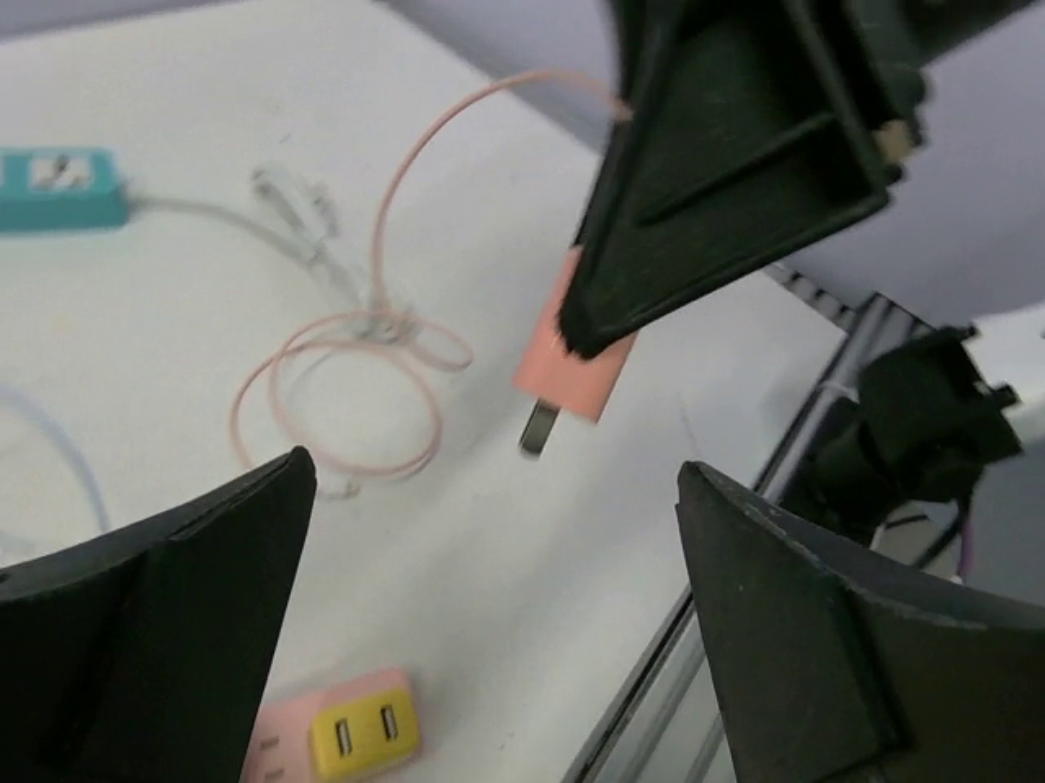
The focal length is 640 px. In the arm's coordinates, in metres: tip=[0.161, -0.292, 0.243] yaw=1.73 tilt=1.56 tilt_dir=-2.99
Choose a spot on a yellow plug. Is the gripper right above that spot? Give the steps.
Yellow plug: pixel (368, 734)
Where the gripper would land: (383, 687)
Error right in the picture: about -0.008 m
Error up in the picture: about -0.028 m
Picture right, in the arm's axes = (cos(yaw), sin(yaw)) = (cos(1.73), sin(1.73)) = (-0.159, 0.987)
Picture up, in the arm's axes = (-sin(yaw), cos(yaw)) = (-0.987, -0.159)
Move = error right * picture right + error up * picture up = -0.008 * (-0.159, 0.987) + (-0.028) * (-0.987, -0.159) = (0.029, -0.003) m
Goal = tip + move = (0.161, -0.292) + (0.029, -0.003) = (0.190, -0.295) m
Length of the move = sqrt(0.029^2 + (-0.003)^2) = 0.029 m
Lined up (within 0.02 m)? 0.029 >= 0.02, so no
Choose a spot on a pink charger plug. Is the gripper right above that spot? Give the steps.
Pink charger plug: pixel (572, 384)
Where the gripper would land: (383, 687)
Error right in the picture: about 0.020 m
Error up in the picture: about 0.030 m
Picture right, in the arm's axes = (cos(yaw), sin(yaw)) = (cos(1.73), sin(1.73)) = (-0.159, 0.987)
Picture up, in the arm's axes = (-sin(yaw), cos(yaw)) = (-0.987, -0.159)
Move = error right * picture right + error up * picture up = 0.020 * (-0.159, 0.987) + 0.030 * (-0.987, -0.159) = (-0.033, 0.015) m
Goal = tip + move = (0.161, -0.292) + (-0.033, 0.015) = (0.128, -0.277) m
Length of the move = sqrt((-0.033)^2 + 0.015^2) = 0.036 m
Lined up (within 0.02 m)? 0.036 >= 0.02, so no
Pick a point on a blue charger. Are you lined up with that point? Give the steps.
Blue charger: pixel (56, 188)
Where the gripper would land: (383, 687)
Error right in the picture: about -0.258 m
Error up in the picture: about 0.286 m
Picture right, in the arm's axes = (cos(yaw), sin(yaw)) = (cos(1.73), sin(1.73)) = (-0.159, 0.987)
Picture up, in the arm's axes = (-sin(yaw), cos(yaw)) = (-0.987, -0.159)
Move = error right * picture right + error up * picture up = -0.258 * (-0.159, 0.987) + 0.286 * (-0.987, -0.159) = (-0.241, -0.300) m
Goal = tip + move = (0.161, -0.292) + (-0.241, -0.300) = (-0.080, -0.592) m
Length of the move = sqrt((-0.241)^2 + (-0.300)^2) = 0.385 m
Lined up (within 0.02 m)? 0.385 >= 0.02, so no
